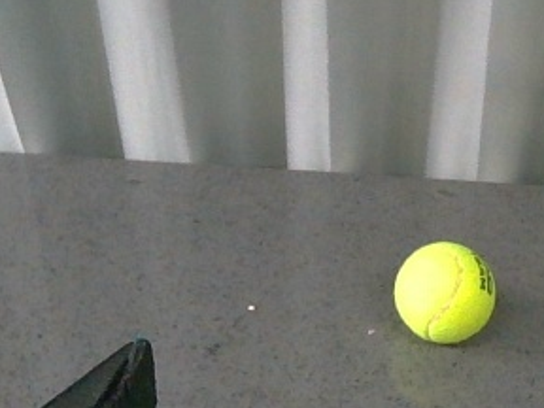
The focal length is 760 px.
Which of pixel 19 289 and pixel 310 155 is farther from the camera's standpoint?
pixel 310 155

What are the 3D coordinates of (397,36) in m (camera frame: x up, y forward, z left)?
(0.146, 0.653, -0.110)

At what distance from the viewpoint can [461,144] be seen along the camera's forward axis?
26.61 inches

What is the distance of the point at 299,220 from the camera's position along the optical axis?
25.25 inches

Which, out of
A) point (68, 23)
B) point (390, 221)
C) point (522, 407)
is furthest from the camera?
point (68, 23)

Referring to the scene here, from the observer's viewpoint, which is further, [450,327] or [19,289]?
[19,289]

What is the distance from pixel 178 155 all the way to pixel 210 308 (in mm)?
232

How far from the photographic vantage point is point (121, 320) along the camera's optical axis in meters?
0.531

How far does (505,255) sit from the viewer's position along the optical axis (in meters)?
0.588

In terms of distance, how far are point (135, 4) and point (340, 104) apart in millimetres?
191

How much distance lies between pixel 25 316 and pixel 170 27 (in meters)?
0.269

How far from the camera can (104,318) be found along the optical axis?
534 mm

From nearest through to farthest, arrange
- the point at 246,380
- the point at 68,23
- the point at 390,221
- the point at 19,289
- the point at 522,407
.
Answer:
1. the point at 522,407
2. the point at 246,380
3. the point at 19,289
4. the point at 390,221
5. the point at 68,23

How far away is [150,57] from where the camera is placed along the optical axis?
67.7 centimetres

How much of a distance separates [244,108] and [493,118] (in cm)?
23.4

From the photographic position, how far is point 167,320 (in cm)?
53.0

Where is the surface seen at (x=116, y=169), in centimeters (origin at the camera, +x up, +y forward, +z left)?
(3.2, 72.8, 14.1)

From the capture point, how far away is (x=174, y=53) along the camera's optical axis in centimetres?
67.4

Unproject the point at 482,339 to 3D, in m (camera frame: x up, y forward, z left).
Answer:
(-0.093, 0.501, -0.144)

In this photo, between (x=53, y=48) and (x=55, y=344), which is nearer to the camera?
(x=55, y=344)

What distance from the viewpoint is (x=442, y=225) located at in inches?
24.83

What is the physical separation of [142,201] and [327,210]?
0.160 metres

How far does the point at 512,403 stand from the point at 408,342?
8.2 centimetres
